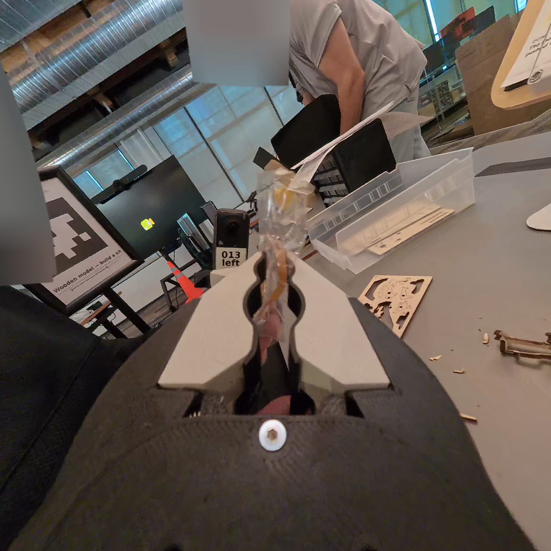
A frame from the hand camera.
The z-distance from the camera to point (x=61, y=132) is 12.3 feet.
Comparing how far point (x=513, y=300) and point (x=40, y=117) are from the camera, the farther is point (x=40, y=117).
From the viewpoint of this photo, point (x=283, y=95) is 15.2 feet away.
